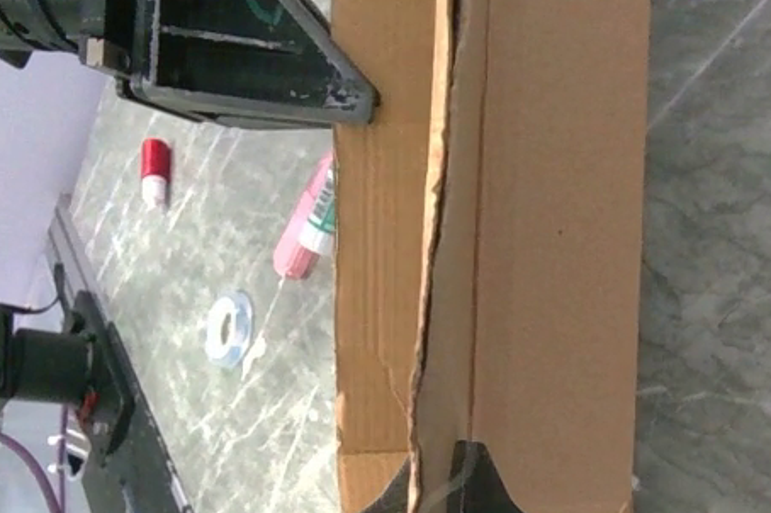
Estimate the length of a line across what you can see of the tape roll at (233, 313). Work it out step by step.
Actual span ≈ 4.7 cm
Edge pixels: (228, 296), (228, 366)
Apparent span = 366 − 296 = 70 px
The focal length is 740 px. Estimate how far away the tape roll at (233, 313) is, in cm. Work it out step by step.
Depth = focal length × actual span ÷ apparent span = 740 × 4.7 ÷ 70 = 49.7 cm
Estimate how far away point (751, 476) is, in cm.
21.9
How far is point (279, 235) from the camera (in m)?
0.45
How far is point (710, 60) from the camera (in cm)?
24.7
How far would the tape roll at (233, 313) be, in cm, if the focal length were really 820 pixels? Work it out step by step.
Depth = focal length × actual span ÷ apparent span = 820 × 4.7 ÷ 70 = 55.1 cm
